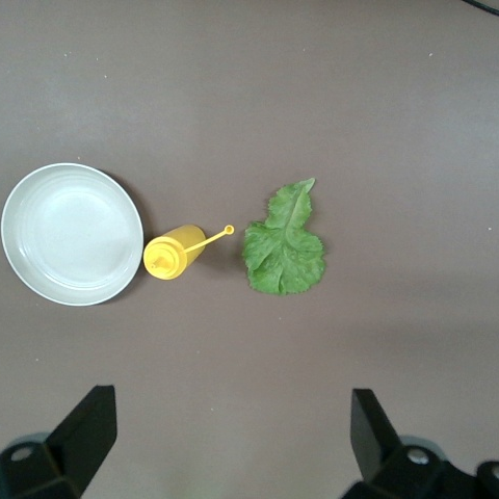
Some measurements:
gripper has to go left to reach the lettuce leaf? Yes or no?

no

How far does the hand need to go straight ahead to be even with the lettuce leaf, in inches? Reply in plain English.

Along the tool axis, the lettuce leaf sits beyond the tool tip by 15.6 inches.

